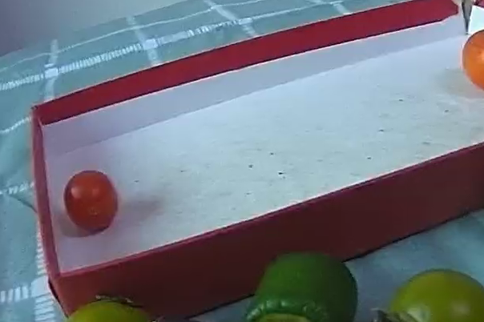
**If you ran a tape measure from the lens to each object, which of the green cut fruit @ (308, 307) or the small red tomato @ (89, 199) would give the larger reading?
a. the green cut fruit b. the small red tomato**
b

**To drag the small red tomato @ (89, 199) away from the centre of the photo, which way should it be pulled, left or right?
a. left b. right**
a

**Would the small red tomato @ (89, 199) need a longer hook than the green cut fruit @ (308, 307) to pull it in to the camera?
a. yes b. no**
a

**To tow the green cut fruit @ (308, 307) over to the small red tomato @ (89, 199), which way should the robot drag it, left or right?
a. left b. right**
a

